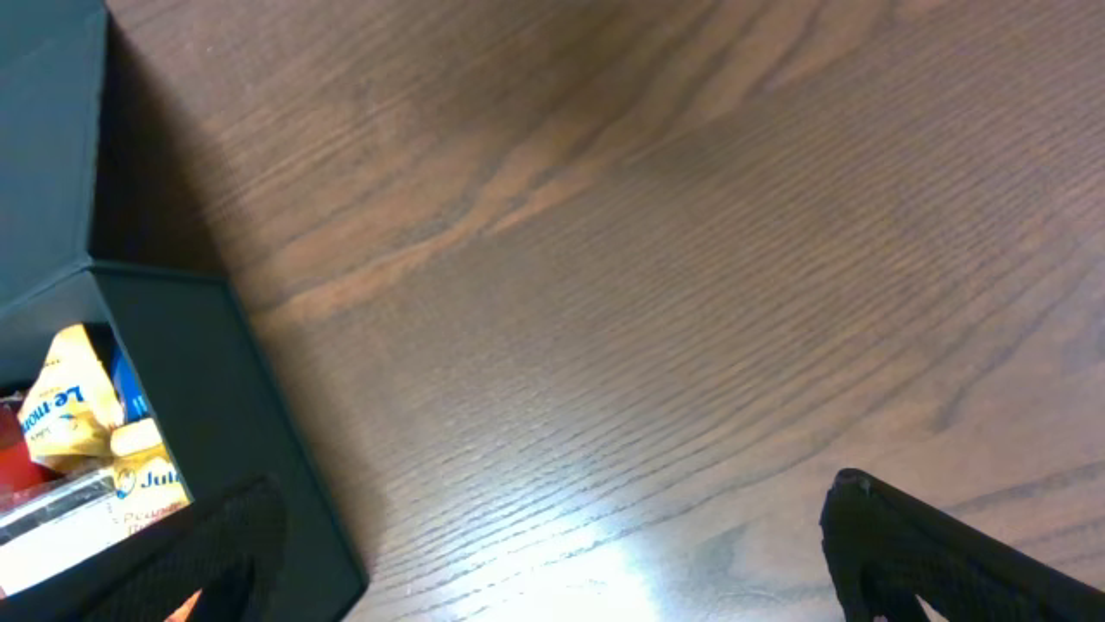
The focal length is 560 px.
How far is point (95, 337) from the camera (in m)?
0.264
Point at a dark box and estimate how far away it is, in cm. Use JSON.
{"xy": [170, 311], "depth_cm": 24.9}
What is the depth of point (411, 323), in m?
0.288
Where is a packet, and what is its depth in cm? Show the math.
Pixel: (71, 413)
Edges: (46, 356), (86, 459)
Apparent size = sqrt((86 - 46)**2 + (459 - 356)**2) = 110 px
Real size ~ 5.2 cm
Distance = focal length * real size / apparent size = 560 * 5.2 / 110 = 26.5 cm
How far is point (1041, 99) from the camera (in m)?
0.257
